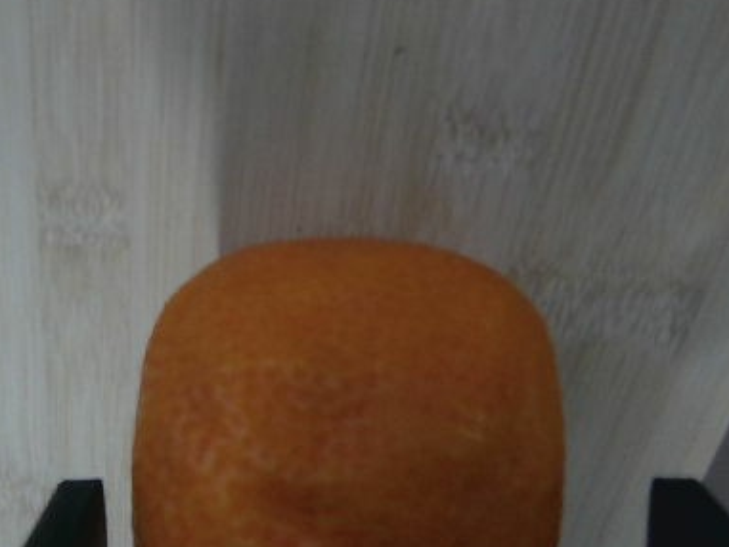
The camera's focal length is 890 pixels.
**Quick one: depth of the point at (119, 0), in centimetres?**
15.0 cm

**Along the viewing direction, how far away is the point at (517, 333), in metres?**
0.149 m

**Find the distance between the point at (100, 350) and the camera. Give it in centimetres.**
19.8 cm

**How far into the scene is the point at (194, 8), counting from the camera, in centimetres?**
15.1 cm

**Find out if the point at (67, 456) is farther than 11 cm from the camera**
yes

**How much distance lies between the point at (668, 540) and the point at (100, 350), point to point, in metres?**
0.121 m

